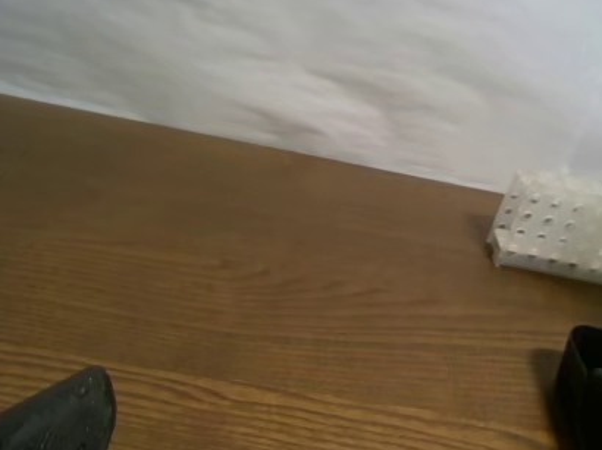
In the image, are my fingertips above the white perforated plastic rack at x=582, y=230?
no
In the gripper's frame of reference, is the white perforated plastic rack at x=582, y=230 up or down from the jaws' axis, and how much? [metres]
0.140 m down
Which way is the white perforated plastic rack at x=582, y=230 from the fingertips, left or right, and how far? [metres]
0.211 m right
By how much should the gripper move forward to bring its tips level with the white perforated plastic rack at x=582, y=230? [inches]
13.9 in
